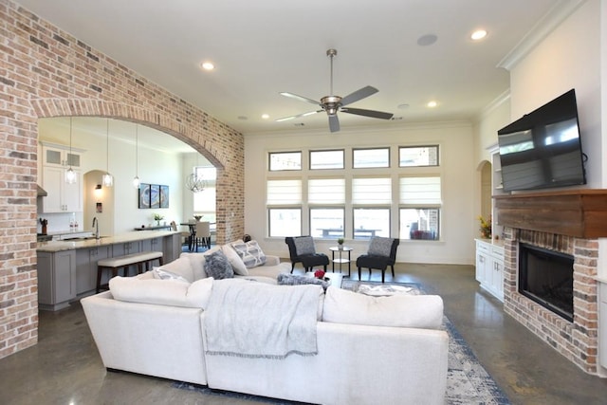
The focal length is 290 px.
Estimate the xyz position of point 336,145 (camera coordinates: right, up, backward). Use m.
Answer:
(0.85, 1.48, -7.57)

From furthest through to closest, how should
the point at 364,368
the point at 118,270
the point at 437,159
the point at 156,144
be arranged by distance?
the point at 156,144 → the point at 437,159 → the point at 118,270 → the point at 364,368

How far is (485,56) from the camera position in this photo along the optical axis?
153 inches

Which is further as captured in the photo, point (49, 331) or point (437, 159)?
point (437, 159)

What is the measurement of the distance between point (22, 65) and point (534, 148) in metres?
5.42

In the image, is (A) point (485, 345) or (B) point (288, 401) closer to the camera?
(B) point (288, 401)

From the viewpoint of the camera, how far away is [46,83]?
3.10 metres

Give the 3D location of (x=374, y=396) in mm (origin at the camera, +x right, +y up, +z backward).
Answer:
(484, -1331, -1990)

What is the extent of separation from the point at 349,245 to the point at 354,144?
2.59 m

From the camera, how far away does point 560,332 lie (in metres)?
2.93

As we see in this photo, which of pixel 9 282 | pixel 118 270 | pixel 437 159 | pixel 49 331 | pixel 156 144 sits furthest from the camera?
pixel 156 144

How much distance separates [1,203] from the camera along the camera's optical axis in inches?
108

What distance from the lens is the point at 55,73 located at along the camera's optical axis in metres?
3.19

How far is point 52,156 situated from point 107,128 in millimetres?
1303

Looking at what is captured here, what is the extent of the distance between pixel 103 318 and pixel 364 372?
7.04 feet

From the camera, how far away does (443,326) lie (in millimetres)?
3494

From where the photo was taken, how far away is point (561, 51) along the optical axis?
3.01 metres

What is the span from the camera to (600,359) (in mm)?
2512

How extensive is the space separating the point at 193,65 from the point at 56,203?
497cm

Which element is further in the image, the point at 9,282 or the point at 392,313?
the point at 9,282

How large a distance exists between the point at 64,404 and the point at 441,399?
271 centimetres

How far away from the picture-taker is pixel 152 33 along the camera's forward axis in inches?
132

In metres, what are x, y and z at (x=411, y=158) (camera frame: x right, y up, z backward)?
(2.69, 1.09, -7.25)
